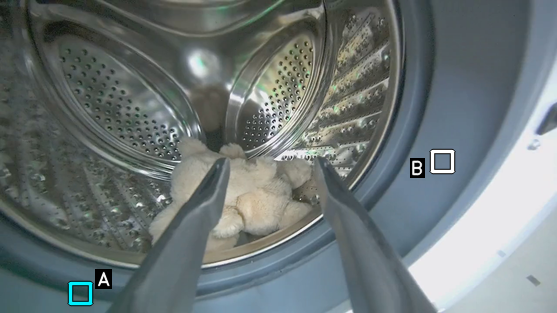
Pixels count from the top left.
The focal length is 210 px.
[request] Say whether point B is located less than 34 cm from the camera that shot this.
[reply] yes
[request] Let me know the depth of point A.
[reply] Close to 14.4 cm.
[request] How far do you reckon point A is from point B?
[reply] The distance is about 28.5 cm.
